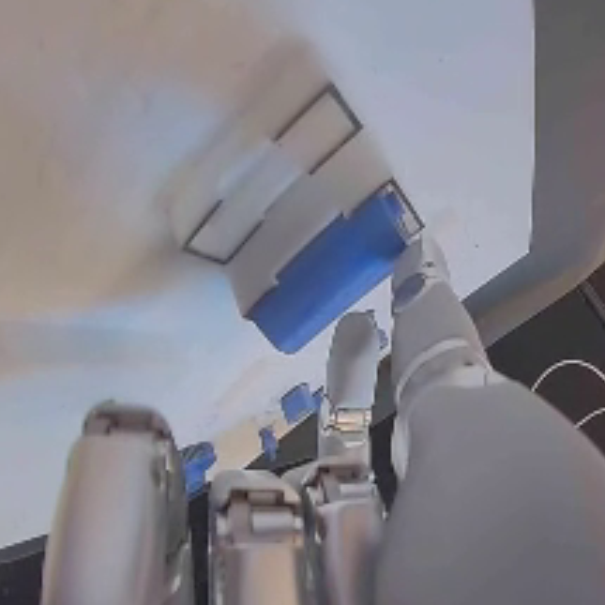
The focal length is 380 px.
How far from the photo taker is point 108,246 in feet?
0.360

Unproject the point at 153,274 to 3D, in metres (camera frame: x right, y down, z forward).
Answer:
(-0.051, -0.009, 0.129)

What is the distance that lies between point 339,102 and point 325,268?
0.046 m

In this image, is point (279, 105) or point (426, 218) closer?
point (279, 105)

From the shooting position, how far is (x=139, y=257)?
12.0cm

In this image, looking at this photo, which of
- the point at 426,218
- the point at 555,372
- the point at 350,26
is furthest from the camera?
the point at 555,372

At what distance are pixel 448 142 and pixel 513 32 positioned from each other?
0.043 metres

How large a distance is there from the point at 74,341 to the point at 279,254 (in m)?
0.079

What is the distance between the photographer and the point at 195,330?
0.168 meters

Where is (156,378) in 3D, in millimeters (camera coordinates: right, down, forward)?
(-72, 26, 181)

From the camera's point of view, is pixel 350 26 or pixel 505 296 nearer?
pixel 350 26

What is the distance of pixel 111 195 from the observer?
98 mm

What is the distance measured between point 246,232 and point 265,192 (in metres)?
0.012

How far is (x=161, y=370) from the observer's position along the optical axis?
17.8cm

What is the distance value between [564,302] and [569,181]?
55.7 cm

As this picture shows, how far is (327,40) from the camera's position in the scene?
9.0 cm

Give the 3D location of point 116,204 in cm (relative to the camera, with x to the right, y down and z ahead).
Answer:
(-5.1, -2.3, 10.1)

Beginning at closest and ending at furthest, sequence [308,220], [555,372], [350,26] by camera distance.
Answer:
[350,26] → [308,220] → [555,372]

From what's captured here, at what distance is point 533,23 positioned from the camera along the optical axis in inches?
3.94

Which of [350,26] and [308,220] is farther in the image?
[308,220]

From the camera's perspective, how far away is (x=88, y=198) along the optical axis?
0.310 ft

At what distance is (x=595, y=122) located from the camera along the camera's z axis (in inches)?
6.29

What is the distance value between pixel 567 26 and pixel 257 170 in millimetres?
112
